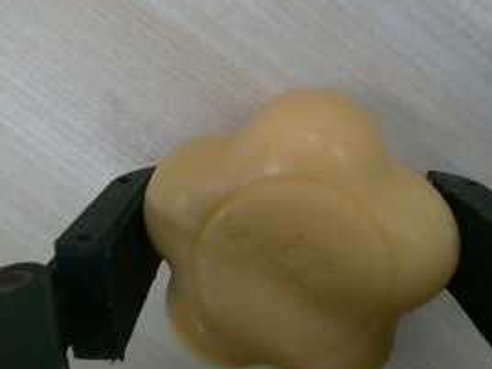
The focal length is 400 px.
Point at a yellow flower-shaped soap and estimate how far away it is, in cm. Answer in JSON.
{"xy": [303, 230], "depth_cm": 6.6}
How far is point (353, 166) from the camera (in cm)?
6.8
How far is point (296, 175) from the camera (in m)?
0.067
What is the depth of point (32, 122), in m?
0.116
